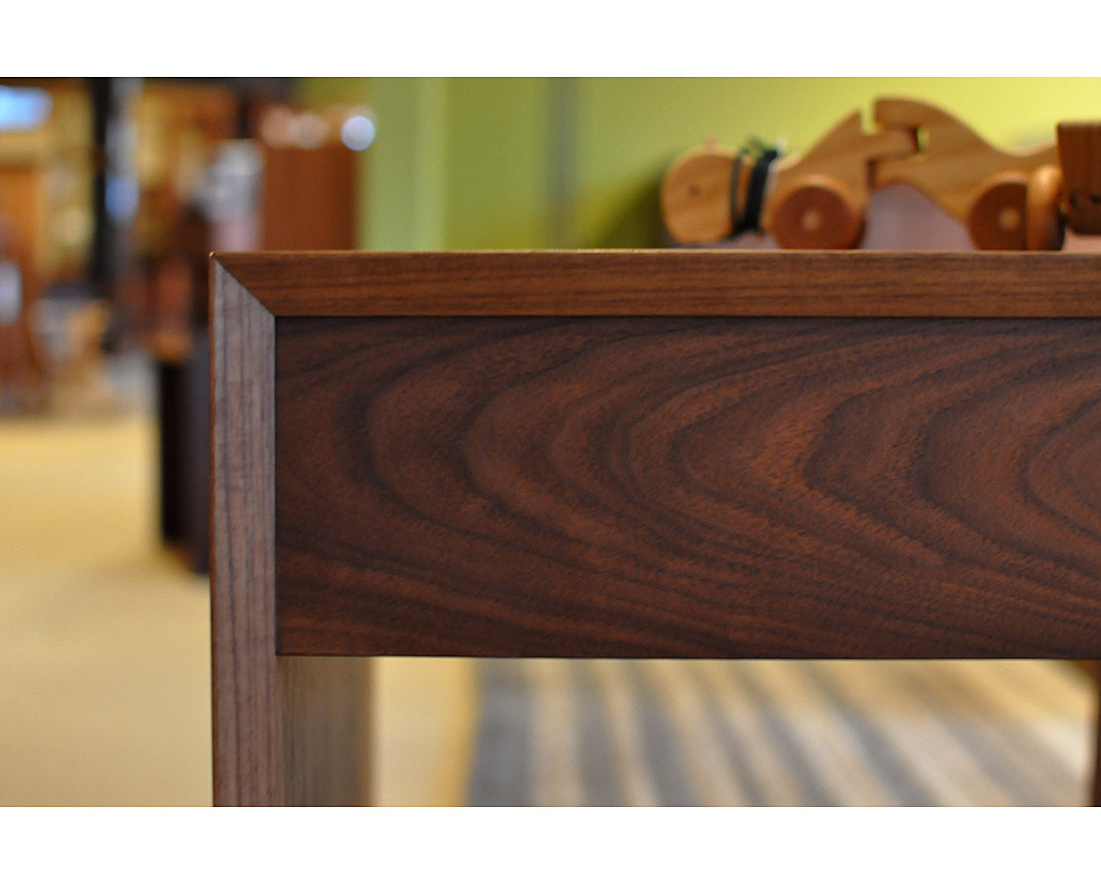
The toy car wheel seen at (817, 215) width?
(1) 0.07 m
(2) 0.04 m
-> (2) 0.04 m
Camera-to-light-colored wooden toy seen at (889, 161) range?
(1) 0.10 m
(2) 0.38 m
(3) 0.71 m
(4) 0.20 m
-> (3) 0.71 m
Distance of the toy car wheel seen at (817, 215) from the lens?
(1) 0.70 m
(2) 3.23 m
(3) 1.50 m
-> (1) 0.70 m
